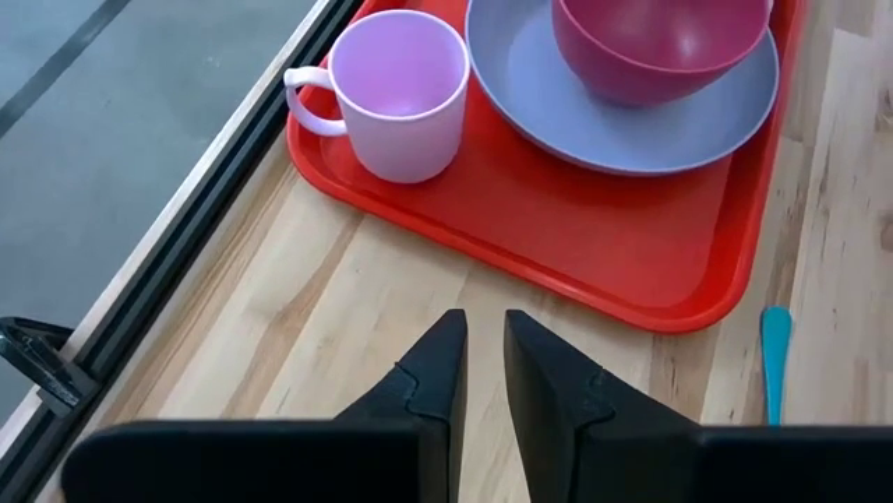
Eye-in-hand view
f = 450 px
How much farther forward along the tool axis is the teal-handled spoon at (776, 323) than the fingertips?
Still 7.2 inches.
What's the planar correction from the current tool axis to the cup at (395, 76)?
Aligning the claw with the cup at (395, 76) in the end effector's frame takes 1.9 inches to the left and 2.6 inches up.
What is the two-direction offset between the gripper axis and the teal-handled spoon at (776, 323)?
The gripper should go 8.6 inches to the right and 3.8 inches down.
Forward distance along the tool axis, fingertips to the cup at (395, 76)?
Still 9.7 inches.
